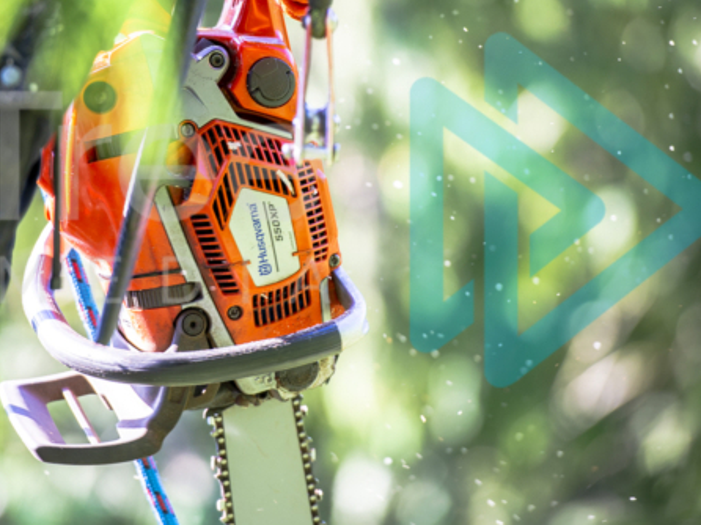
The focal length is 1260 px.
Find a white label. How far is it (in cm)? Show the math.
Location: (264, 236)
Endpoints: (250, 189), (278, 280)
Span in the image = sqrt((278 - 250)^2 + (280 - 189)^2) = 95 px
Actual span: about 7.5 cm
Distance = focal length * actual span / span in the image = 1260 * 7.5 / 95 = 99.5 cm
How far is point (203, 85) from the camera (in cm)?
97.8
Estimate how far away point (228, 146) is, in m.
0.978
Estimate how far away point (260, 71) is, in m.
0.986
